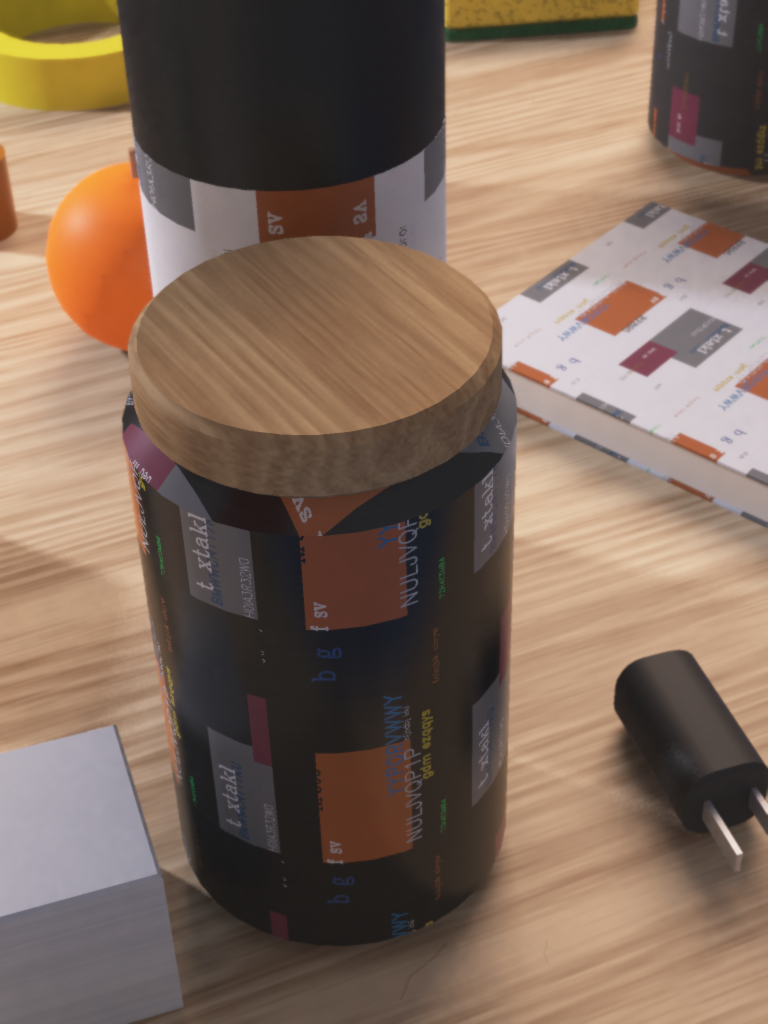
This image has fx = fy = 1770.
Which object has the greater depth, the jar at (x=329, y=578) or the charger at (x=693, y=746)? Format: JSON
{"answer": "charger"}
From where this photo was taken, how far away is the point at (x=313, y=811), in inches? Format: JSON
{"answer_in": 15.2}
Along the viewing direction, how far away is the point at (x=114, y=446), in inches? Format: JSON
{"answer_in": 22.8}
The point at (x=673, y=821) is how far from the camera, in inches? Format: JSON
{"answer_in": 17.8}
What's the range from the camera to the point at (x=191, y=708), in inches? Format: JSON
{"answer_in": 15.1}
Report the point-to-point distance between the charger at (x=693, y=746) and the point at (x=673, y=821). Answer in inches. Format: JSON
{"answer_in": 0.9}
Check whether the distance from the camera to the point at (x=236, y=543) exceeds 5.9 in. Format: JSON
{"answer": true}
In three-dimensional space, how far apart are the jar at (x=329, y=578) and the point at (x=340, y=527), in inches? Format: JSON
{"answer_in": 0.5}
